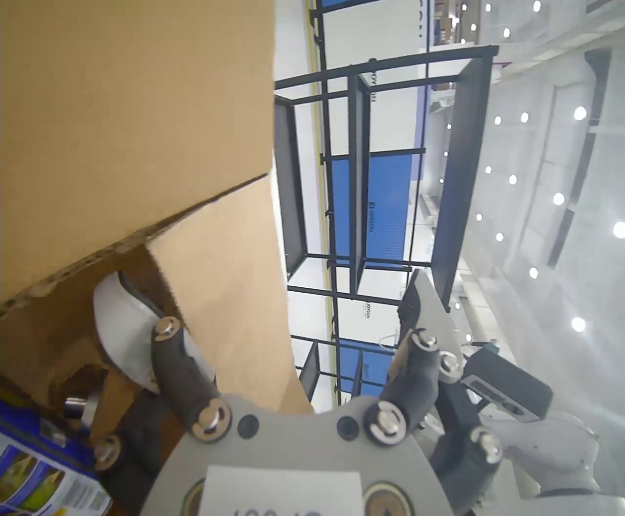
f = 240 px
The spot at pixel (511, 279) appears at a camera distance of 4.240 m.
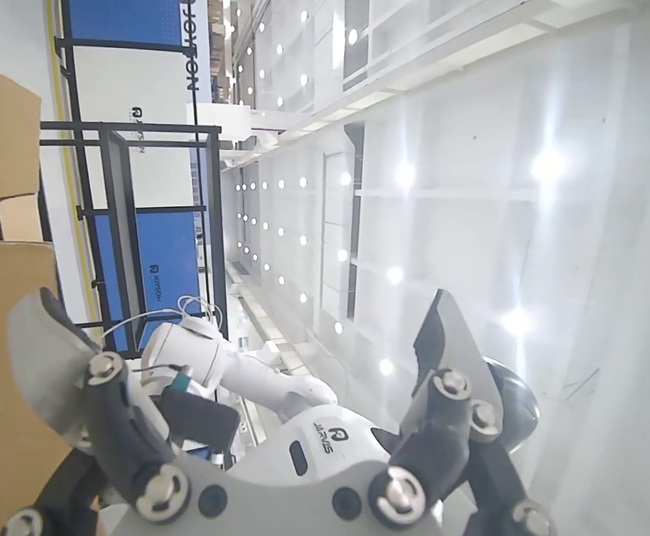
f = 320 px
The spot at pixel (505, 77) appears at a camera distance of 3.734 m.
